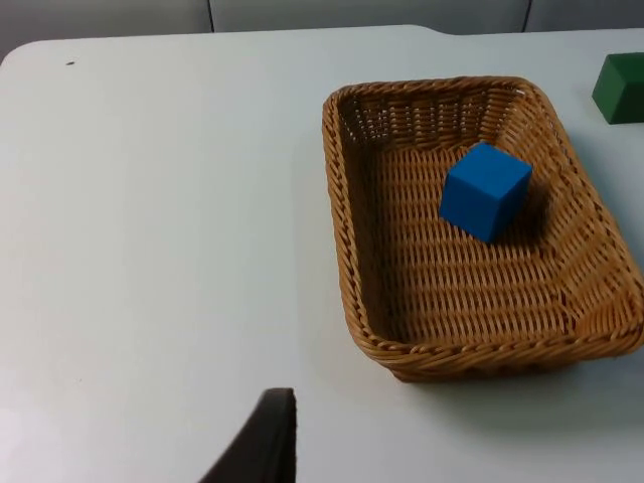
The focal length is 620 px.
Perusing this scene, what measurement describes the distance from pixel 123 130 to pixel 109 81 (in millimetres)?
97

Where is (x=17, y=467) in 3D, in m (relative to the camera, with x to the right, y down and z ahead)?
(-0.203, 0.141, 0.410)

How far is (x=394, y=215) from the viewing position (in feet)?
1.77

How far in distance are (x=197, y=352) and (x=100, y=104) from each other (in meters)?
0.35

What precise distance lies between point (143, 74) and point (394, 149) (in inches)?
12.37

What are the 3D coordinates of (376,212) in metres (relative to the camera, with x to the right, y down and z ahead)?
(0.045, -0.035, 0.542)

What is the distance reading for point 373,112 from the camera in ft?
1.91

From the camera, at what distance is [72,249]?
536mm

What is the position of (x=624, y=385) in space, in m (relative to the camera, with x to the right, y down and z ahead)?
(0.211, 0.094, 0.441)

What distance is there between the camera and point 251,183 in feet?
1.93

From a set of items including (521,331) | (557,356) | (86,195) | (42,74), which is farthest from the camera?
(42,74)

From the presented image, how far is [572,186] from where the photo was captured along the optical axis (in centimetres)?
48.4

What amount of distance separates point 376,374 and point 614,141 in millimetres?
360

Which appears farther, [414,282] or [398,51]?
[398,51]

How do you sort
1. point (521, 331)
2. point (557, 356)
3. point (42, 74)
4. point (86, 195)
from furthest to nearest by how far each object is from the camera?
point (42, 74)
point (86, 195)
point (521, 331)
point (557, 356)

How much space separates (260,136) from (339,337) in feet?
0.85

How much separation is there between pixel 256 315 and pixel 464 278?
16.9cm

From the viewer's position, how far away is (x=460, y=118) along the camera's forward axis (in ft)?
1.94

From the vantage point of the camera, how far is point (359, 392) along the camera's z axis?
44.1 cm

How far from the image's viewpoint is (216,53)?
29.06 inches

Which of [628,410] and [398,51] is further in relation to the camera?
[398,51]

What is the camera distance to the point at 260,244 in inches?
21.08
